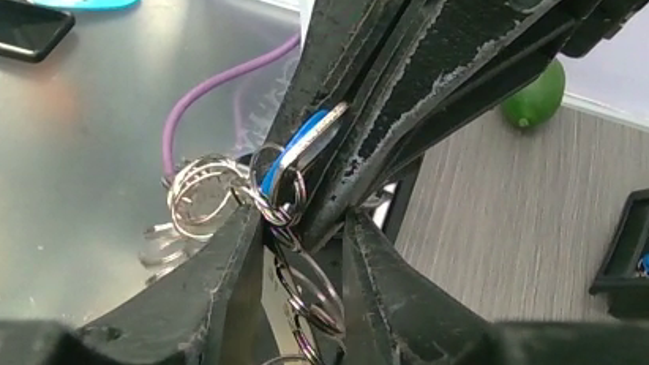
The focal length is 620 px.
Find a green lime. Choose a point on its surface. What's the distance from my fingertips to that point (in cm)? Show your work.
Where the fingertips would meet: pixel (301, 224), depth ~ 14.9 cm
Green lime: pixel (537, 101), depth ~ 58.8 cm
Ahead = object depth - fingertip depth = 58.8 - 14.9 = 43.9 cm
Right of the fingertips ~ 21.6 cm
Down from the fingertips ~ -6.3 cm
Distance = sqrt(ahead**2 + right**2 + down**2) = sqrt(43.9**2 + 21.6**2 + (-6.3)**2) = 49.3 cm
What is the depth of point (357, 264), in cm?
10.7
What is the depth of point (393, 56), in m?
0.12
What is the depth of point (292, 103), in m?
0.13
